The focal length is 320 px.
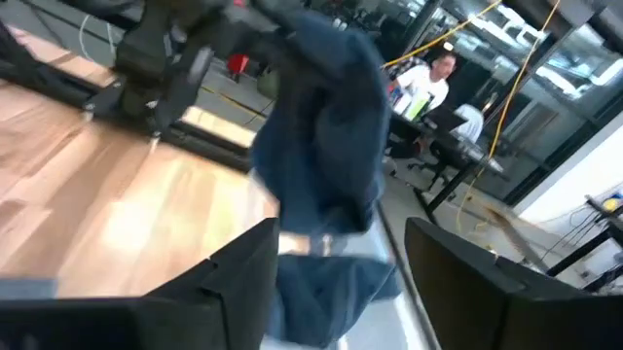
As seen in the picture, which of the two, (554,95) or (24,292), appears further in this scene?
(554,95)

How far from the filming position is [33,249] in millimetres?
333

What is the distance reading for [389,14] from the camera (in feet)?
11.393

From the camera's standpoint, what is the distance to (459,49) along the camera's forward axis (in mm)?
3402

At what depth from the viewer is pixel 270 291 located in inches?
3.59

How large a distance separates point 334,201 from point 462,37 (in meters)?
3.742

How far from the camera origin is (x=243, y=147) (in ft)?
2.234

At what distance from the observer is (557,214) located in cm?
442.0

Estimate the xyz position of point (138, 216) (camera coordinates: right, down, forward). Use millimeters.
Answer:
(-246, 56, 432)

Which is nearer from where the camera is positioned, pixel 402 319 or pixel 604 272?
pixel 402 319

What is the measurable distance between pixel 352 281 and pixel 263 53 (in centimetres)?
22.9

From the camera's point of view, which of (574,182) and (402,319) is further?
(574,182)

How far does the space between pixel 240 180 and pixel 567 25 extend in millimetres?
4067

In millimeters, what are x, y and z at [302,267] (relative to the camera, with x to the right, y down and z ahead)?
(-16, 101, 346)

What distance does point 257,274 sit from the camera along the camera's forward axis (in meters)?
0.078

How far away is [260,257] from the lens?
0.261ft

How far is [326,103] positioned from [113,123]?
459mm
